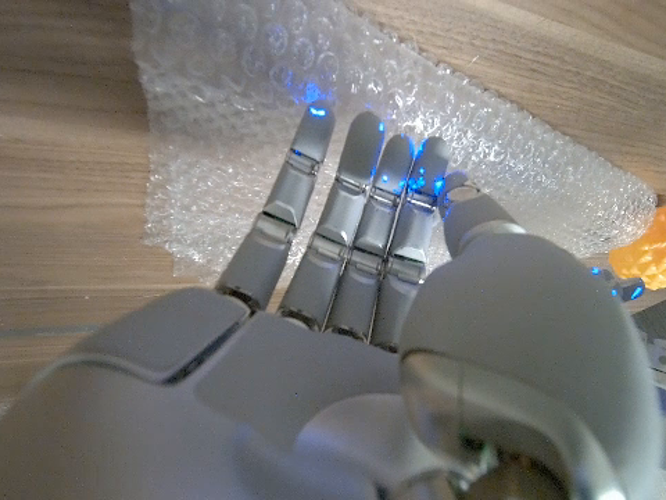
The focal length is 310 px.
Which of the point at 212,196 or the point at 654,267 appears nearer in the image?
the point at 212,196

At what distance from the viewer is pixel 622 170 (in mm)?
263

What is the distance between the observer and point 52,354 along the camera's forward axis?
43.1 cm

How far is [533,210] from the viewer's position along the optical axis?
260 mm

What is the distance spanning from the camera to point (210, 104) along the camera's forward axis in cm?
18.6

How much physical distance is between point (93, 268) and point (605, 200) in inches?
18.71

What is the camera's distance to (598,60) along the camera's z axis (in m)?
0.184

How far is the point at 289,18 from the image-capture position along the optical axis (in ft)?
0.511

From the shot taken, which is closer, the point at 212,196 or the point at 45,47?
the point at 45,47

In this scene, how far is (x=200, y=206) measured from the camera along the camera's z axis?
0.248 metres

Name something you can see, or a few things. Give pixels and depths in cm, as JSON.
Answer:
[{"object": "orange", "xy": [662, 249], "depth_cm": 29.1}, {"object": "bubble wrap", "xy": [221, 153], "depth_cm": 21.2}]

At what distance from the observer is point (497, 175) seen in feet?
0.739

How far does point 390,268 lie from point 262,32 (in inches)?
4.93

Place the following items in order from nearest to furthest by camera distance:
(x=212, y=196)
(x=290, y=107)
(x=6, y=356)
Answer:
(x=290, y=107) → (x=212, y=196) → (x=6, y=356)

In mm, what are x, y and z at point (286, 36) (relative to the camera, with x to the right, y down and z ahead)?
(-22, -98, 162)

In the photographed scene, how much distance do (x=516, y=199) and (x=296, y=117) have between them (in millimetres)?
189

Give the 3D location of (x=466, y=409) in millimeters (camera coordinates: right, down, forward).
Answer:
(19, 21, 41)

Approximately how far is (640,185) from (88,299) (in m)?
0.561
